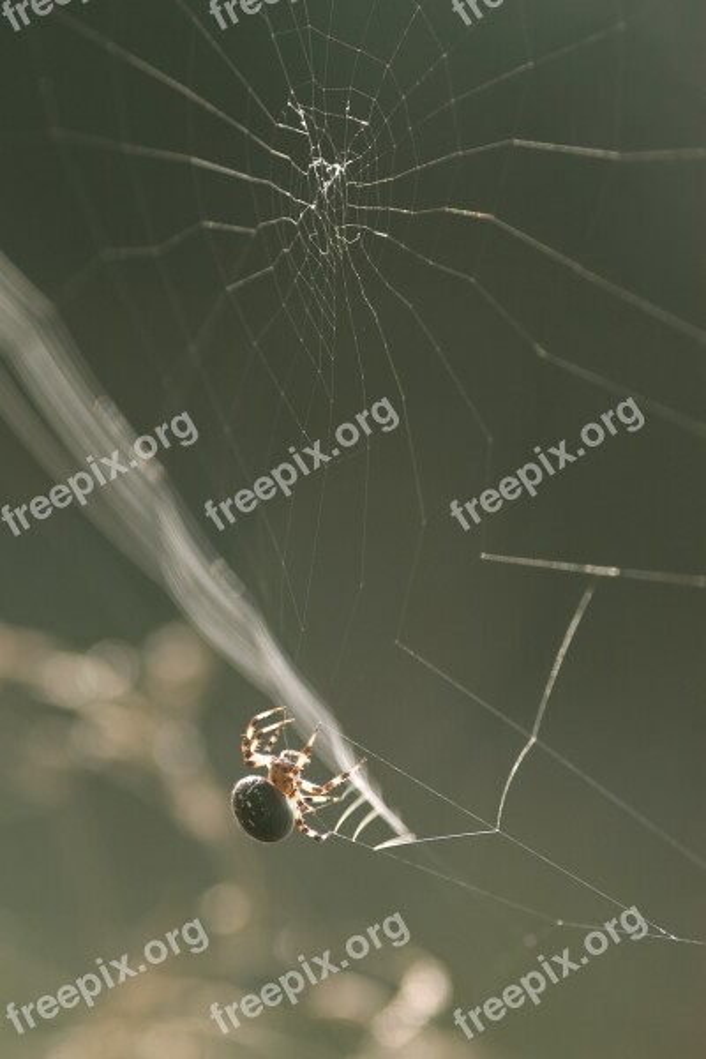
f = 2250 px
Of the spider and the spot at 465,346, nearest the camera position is the spider.
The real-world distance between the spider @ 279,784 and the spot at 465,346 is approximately 130 millimeters.
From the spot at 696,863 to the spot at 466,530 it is 80 millimeters.
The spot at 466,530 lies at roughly 425 millimeters from the camera.
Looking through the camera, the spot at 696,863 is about 384 millimeters away.
